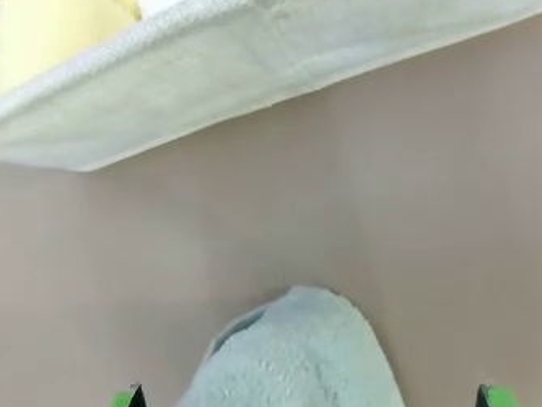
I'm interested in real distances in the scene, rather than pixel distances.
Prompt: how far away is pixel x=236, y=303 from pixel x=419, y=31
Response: 6.3 in.

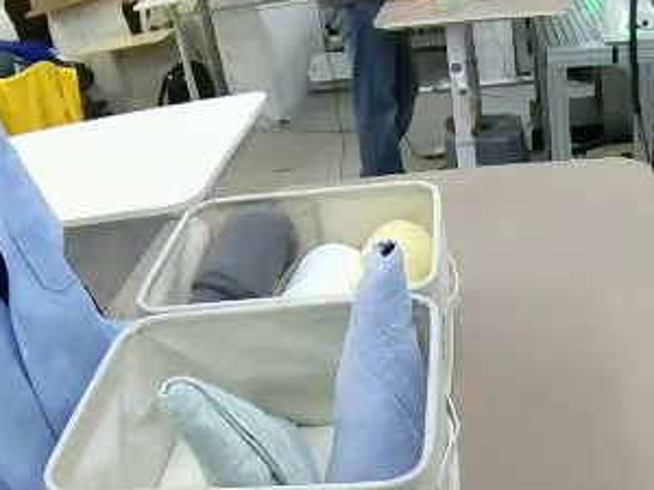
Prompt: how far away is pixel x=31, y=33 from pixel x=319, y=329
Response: 168.8 in.

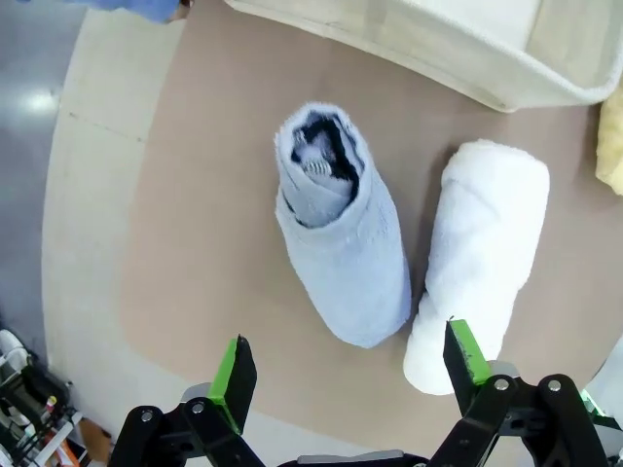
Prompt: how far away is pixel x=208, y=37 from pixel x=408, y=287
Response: 11.1 in.

